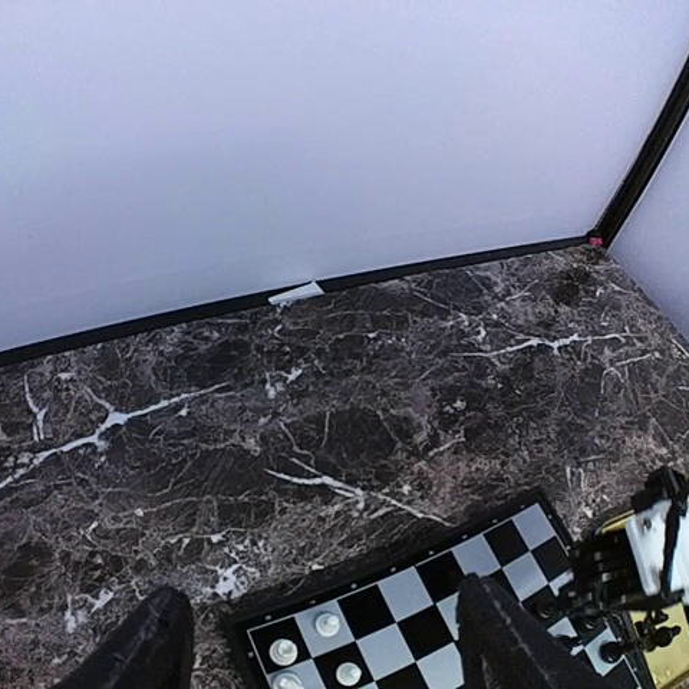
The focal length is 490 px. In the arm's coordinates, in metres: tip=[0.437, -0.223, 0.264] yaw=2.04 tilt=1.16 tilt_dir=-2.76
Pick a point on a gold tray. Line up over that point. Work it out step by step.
Gold tray: pixel (676, 663)
Where the gripper would land: (255, 676)
Error right in the image ≈ 0.370 m
Error up in the image ≈ -0.040 m, after correcting for the viewing angle (in raw pixels, the point is above the landing spot)
Image right, in the arm's axes = (cos(yaw), sin(yaw)) = (cos(2.04), sin(2.04)) = (-0.452, 0.892)
Image up, in the arm's axes = (-sin(yaw), cos(yaw)) = (-0.892, -0.452)
Move = error right · image right + error up · image up = 0.370 · (-0.452, 0.892) + (-0.040) · (-0.892, -0.452) = (-0.132, 0.348) m
Goal = tip + move = (0.437, -0.223) + (-0.132, 0.348) = (0.305, 0.125) m
Distance to move = √((-0.132)² + 0.348²) = 0.372 m
Lined up before moving (within 0.02 m)? 0.372 ≥ 0.02, so no
